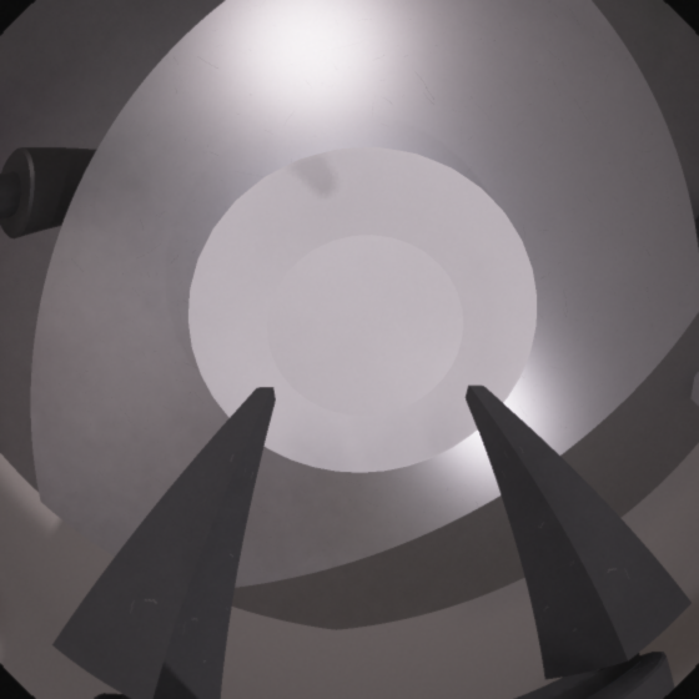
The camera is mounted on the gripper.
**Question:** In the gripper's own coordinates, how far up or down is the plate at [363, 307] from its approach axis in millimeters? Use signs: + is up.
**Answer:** +12

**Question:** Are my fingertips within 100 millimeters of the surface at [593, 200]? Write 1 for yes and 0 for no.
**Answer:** 0

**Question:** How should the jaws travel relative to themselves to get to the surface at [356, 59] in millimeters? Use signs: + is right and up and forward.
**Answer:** [-6, +180, +83]

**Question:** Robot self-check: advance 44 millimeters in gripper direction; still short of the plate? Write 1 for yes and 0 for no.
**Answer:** 1

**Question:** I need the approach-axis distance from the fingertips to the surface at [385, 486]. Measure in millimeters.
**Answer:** 82

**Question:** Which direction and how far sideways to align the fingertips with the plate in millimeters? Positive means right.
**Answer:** -1

